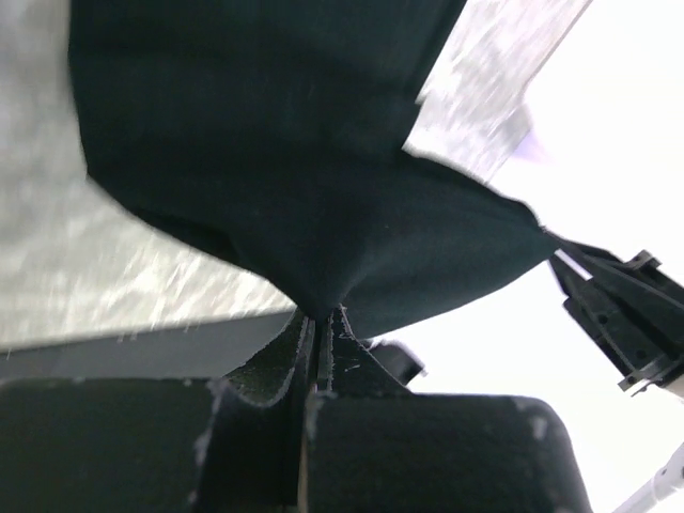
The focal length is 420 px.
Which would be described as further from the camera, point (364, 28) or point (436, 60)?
point (436, 60)

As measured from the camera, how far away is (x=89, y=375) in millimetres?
315

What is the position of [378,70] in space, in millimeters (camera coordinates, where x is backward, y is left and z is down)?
(-316, -29, -144)

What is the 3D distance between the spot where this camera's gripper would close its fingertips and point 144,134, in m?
0.139

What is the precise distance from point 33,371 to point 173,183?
0.176m

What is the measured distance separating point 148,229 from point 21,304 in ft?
0.267

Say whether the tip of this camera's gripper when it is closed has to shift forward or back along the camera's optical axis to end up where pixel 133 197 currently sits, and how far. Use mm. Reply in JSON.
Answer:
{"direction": "forward", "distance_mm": 55}

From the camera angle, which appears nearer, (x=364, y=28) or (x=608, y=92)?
(x=364, y=28)

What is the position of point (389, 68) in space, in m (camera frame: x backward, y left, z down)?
(-0.324, -0.038, -0.148)

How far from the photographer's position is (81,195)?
222 millimetres

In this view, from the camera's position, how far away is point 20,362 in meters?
0.264

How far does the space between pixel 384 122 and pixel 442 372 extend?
0.645 metres

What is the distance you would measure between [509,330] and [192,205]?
73.8cm

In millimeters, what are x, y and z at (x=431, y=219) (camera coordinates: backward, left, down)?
(-237, -51, -22)

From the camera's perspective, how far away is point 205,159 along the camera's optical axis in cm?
23.0

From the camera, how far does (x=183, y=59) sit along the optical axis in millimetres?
206

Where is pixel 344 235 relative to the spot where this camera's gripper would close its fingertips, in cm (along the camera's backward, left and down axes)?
(-3.5, -0.8, -2.8)

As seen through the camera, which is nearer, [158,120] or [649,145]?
[158,120]

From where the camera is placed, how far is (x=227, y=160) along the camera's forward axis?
0.775 feet

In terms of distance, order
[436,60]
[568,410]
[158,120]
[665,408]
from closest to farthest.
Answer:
[158,120] → [436,60] → [665,408] → [568,410]

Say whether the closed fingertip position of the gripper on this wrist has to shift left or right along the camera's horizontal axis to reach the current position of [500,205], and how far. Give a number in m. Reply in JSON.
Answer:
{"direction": "right", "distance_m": 0.117}

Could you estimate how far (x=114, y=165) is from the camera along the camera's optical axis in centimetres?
20.8

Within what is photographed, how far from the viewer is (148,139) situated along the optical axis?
214mm

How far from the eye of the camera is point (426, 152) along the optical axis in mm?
492

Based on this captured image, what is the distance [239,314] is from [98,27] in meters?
0.299

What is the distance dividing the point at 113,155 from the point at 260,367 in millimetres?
172

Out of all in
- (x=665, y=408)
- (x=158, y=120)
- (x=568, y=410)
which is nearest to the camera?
(x=158, y=120)
